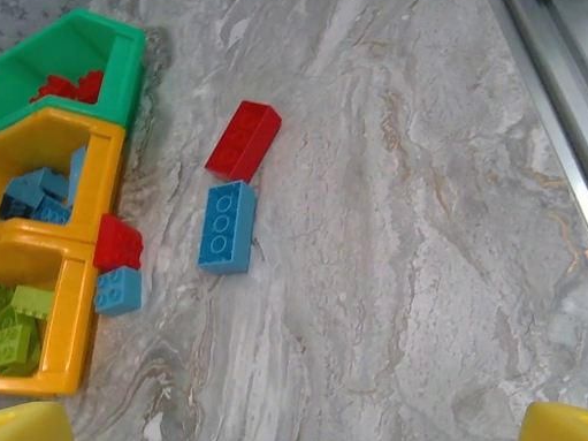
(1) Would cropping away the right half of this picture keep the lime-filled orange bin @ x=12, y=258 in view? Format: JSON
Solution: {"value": "yes"}
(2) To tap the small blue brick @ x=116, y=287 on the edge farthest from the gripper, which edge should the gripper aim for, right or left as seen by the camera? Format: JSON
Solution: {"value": "left"}
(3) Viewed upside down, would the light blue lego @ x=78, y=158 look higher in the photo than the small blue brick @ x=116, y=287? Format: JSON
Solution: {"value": "no"}
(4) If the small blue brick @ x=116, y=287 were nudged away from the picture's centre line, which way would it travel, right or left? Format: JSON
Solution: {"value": "left"}
